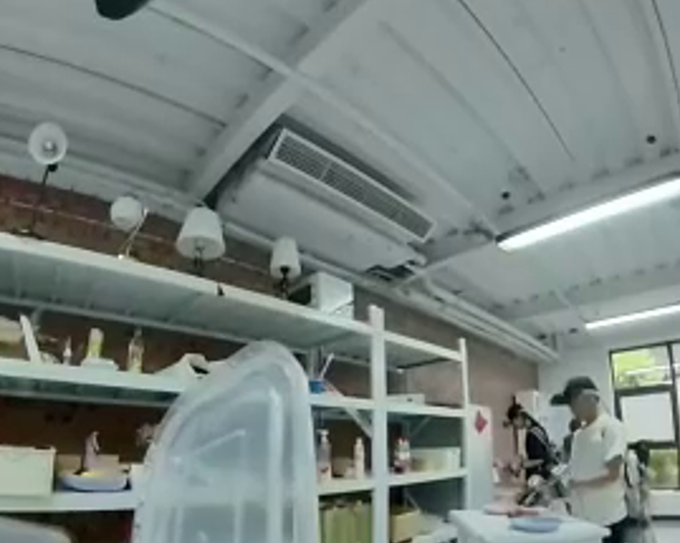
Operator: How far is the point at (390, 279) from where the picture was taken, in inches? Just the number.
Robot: 132.1
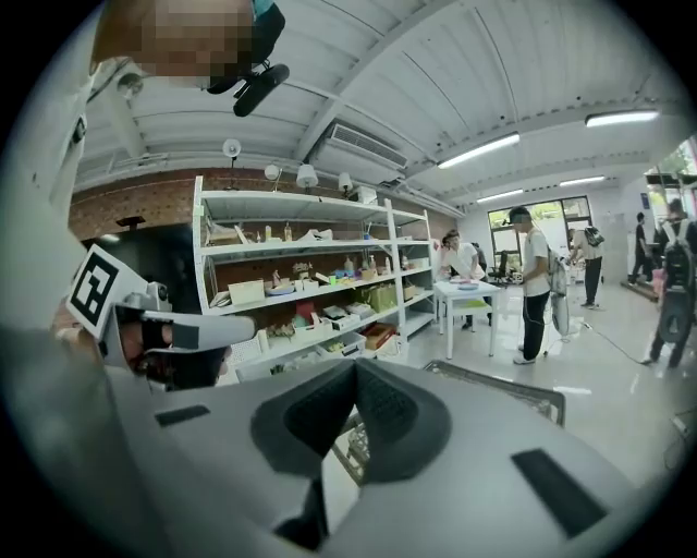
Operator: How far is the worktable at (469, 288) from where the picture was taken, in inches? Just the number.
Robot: 63.5
